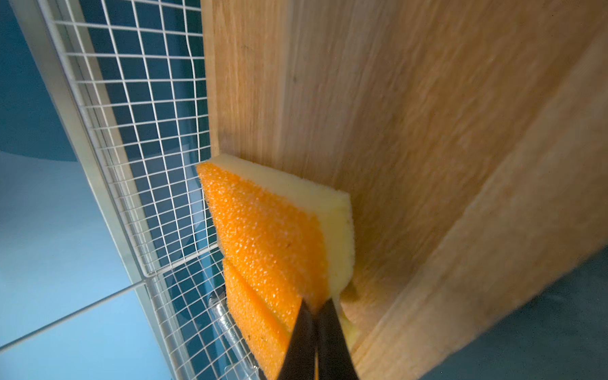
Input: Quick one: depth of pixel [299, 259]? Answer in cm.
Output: 8.5 cm
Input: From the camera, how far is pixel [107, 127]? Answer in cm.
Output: 18.0 cm
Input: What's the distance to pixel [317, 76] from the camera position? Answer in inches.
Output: 3.4 in
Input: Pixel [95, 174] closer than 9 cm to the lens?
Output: no
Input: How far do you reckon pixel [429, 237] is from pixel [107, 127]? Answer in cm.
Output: 22.8 cm
